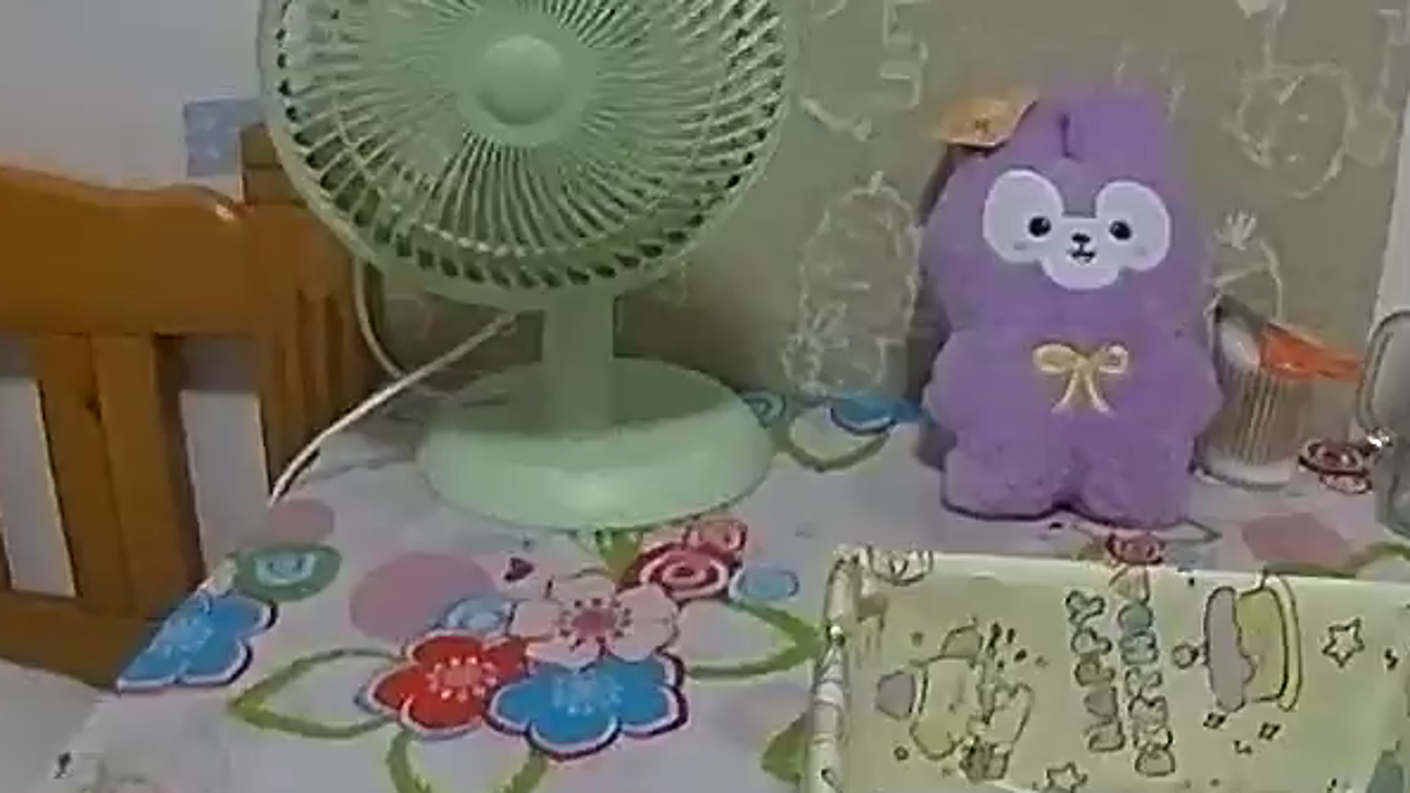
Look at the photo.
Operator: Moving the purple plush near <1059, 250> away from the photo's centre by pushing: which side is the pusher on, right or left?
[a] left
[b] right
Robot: a
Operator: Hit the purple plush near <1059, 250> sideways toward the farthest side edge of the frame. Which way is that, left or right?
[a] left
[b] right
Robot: a
